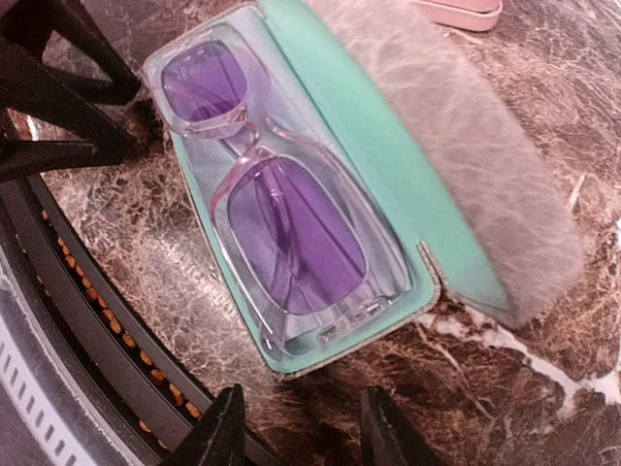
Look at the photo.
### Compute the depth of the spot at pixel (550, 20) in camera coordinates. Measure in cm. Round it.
13 centimetres.

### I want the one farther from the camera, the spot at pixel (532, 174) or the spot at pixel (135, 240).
The spot at pixel (135, 240).

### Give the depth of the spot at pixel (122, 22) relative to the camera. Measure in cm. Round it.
17 centimetres.

